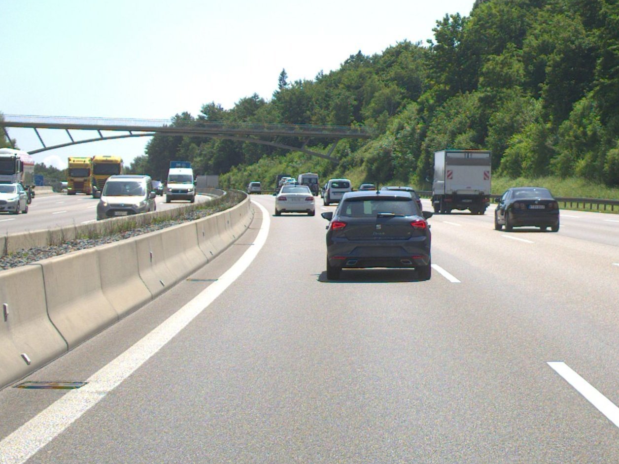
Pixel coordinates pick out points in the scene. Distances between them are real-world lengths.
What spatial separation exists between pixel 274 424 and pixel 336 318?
326 inches

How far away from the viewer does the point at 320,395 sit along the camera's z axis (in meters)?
12.4

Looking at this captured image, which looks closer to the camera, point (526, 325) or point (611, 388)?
point (611, 388)

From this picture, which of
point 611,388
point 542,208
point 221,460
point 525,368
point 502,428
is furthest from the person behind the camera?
point 542,208

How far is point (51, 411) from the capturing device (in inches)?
456

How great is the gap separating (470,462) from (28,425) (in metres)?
3.05

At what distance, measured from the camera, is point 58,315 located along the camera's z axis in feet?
50.4

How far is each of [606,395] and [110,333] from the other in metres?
6.52

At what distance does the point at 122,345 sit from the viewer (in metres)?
16.2

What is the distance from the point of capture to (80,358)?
15.0 m

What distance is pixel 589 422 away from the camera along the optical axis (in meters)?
10.9

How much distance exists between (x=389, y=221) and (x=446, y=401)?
1355cm

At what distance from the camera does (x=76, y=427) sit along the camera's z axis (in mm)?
10826

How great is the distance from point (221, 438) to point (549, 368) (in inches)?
179

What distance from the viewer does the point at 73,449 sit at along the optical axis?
9890 mm

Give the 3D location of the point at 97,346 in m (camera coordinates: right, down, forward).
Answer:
(-2.01, 1.08, 16.08)

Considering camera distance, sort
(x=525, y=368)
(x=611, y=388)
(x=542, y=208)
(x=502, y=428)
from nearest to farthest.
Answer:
(x=502, y=428) → (x=611, y=388) → (x=525, y=368) → (x=542, y=208)

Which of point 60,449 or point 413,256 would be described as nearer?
point 60,449

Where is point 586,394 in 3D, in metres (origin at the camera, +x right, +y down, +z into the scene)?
(2.04, 1.19, 12.40)

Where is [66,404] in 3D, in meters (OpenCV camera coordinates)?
(-1.70, 1.20, 11.88)

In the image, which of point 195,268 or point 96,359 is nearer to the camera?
point 96,359

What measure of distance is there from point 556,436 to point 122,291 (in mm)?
9895

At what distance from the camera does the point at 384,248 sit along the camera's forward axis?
25.4 m
